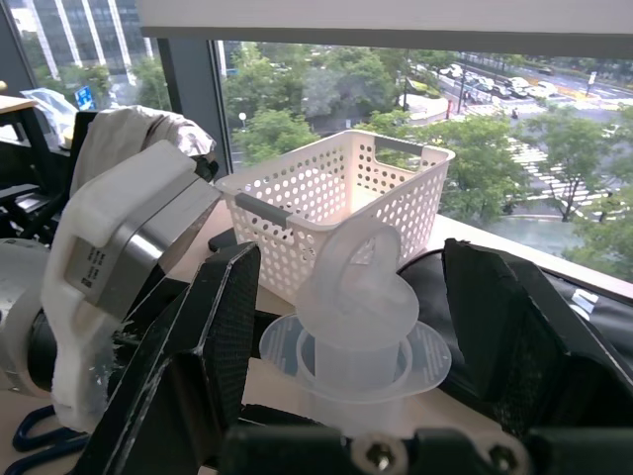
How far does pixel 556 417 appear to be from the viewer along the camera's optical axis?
2.46 inches

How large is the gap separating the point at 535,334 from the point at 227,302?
0.05 meters

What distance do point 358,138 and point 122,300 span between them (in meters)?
0.44

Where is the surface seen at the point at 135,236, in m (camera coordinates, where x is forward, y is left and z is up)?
(0.106, 0.048, 0.001)

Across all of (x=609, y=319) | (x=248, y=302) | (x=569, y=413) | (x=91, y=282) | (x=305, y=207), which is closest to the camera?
(x=569, y=413)

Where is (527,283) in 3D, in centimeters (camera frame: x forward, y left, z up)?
(7.0, -3.9, -0.8)

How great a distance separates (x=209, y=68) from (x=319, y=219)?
30.28 inches

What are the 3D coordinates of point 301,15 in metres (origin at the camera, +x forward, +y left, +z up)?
(0.699, 0.017, 0.400)

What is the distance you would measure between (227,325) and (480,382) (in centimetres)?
5.1

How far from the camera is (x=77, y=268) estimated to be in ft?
0.36

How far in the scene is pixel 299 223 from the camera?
0.34m

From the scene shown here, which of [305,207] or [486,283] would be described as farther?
[305,207]

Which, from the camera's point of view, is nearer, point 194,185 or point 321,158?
point 194,185

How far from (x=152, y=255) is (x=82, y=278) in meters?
0.02

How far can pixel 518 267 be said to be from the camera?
7.5cm

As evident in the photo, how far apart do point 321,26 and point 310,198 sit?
0.37 metres

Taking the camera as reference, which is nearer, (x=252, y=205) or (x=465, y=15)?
(x=252, y=205)

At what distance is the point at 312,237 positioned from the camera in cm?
34.1

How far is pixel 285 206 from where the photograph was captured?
480 millimetres

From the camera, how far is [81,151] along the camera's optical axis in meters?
1.05

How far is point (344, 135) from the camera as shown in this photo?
0.52 metres

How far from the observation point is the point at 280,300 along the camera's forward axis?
0.42 metres

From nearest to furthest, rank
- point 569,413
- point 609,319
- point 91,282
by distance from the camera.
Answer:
1. point 569,413
2. point 91,282
3. point 609,319
